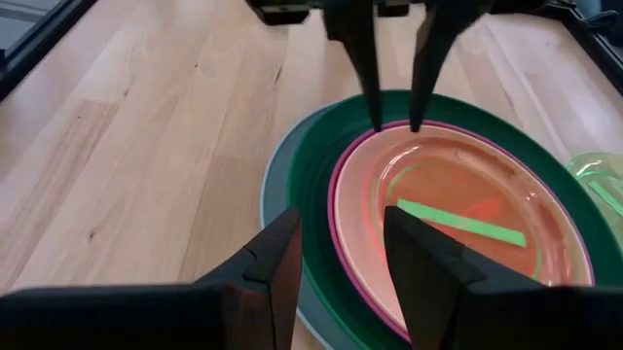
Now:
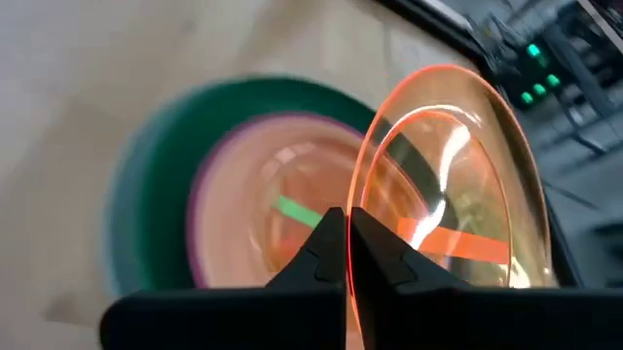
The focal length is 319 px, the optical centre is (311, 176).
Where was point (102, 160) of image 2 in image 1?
[249, 198]
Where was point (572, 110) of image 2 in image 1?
out of view
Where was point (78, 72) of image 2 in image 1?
[214, 135]
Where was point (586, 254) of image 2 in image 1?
out of view
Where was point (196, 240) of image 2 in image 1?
[340, 246]
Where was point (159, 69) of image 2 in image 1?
[267, 116]
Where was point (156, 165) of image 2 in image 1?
[295, 192]
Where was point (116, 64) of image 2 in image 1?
[237, 121]
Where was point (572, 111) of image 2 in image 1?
out of view
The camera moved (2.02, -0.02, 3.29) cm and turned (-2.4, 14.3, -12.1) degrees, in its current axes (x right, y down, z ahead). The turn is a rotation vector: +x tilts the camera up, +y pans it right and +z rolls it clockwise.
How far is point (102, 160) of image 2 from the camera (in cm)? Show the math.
Same point in image 1: (249, 198)
Lens distortion: small
With the camera's turn undone = (249, 198) rotated by (2.4, -14.3, 12.1) degrees = (159, 162)
Disparity in x = 159 − 102 = 57 px
Pixels from centre = 159 − 311 = -152 px
Depth = (focal length × move right − pixels from centre × move ahead) / disparity = (319 × 2.02 − (-152) × 3.29) / 57 = (644.38 − (-500.08)) / 57 = 1144.46 / 57 = 20.1 cm
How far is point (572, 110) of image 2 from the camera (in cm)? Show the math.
Same point in image 1: out of view, so can't triangulate
Depth ≈ 294.1 cm
